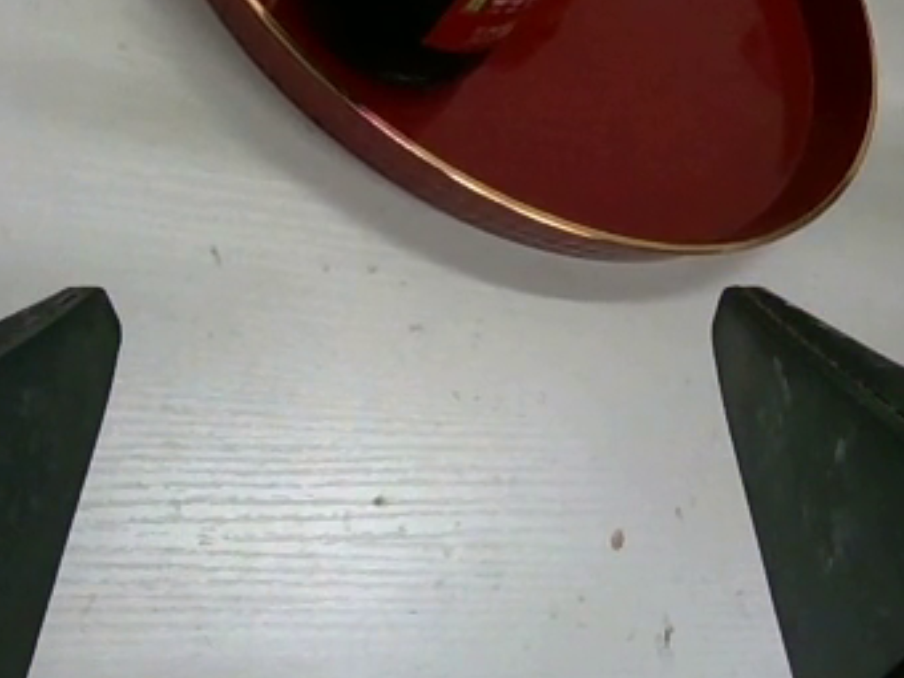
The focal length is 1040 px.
Projected onto the approach axis, the distance from the fingertips to the plate seen at [684, 113] comes to 0.180 meters.
For the fingers to line up with the plate seen at [684, 113], the hand should shift 0.092 meters to the right.
